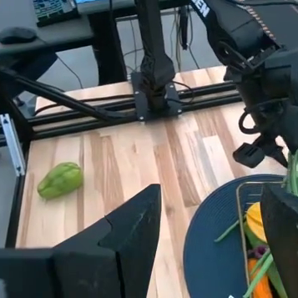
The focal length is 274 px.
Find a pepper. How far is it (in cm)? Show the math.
Position in the image: (59, 179)
Opposite edges: (38, 191), (81, 170)
Span in pixels = √((81 − 38)² + (191 − 170)²) = 48 px
True span ≈ 10.4 cm
Distance = focal length × true span ÷ span in pixels = 274 × 10.4 ÷ 48 = 59.4 cm
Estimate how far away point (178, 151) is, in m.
0.70
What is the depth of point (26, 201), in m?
0.63
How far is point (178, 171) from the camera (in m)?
0.66
